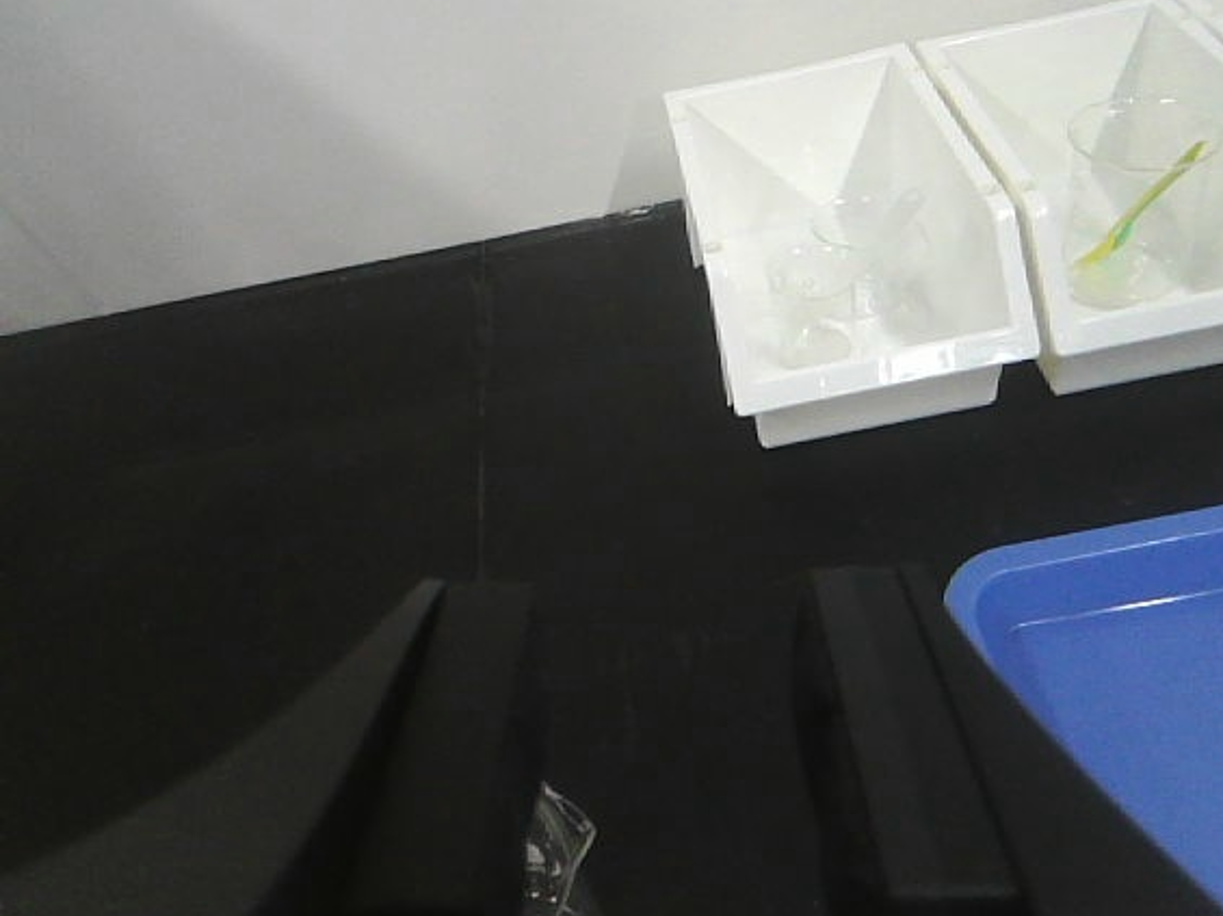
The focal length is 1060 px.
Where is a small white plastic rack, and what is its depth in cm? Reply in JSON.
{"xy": [786, 144], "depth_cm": 67.9}
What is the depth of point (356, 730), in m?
0.09
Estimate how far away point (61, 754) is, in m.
0.51
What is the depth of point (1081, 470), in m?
0.54
